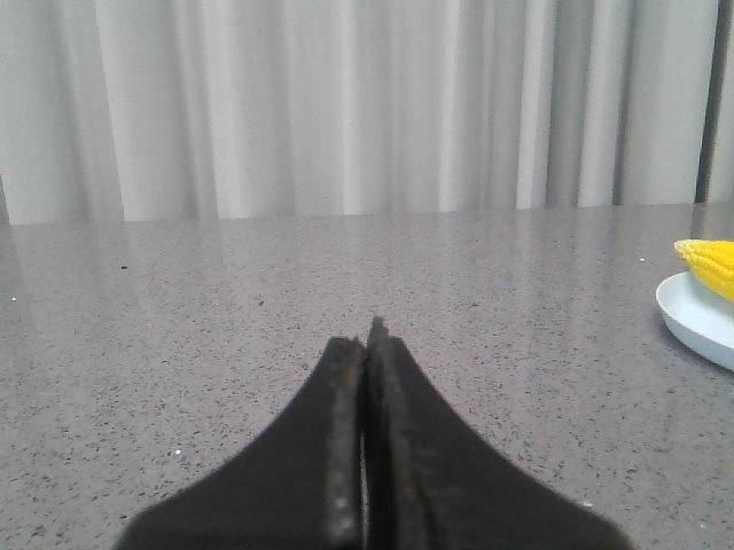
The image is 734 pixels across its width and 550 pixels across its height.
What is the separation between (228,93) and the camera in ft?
2.362

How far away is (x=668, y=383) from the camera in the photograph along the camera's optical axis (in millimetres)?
327

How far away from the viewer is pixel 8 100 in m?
0.726

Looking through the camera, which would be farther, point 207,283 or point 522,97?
point 522,97

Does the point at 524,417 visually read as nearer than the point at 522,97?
Yes

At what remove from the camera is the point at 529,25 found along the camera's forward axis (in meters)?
0.718

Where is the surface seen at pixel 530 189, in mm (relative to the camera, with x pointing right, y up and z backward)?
(222, 82, -770)

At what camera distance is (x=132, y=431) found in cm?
30.0

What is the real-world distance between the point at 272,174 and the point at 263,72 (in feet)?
0.435

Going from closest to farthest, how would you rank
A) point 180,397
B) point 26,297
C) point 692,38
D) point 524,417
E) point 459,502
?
1. point 459,502
2. point 524,417
3. point 180,397
4. point 26,297
5. point 692,38

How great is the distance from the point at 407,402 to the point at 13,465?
0.889 feet

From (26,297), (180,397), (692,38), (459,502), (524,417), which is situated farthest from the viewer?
(692,38)

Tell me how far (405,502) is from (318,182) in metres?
0.722

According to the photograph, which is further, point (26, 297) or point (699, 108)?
point (699, 108)

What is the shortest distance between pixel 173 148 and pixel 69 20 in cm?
19.8

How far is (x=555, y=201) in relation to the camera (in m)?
0.799

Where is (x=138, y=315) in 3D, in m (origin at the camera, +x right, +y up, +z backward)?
(-0.184, -0.053, -0.452)

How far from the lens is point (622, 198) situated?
807 mm

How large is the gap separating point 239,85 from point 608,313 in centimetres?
52.3

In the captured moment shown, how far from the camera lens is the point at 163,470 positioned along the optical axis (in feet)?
0.882

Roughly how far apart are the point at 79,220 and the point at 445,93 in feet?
1.753

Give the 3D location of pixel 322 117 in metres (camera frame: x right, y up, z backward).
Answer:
(-0.060, 0.175, -0.747)

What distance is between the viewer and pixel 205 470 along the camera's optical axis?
0.268 m
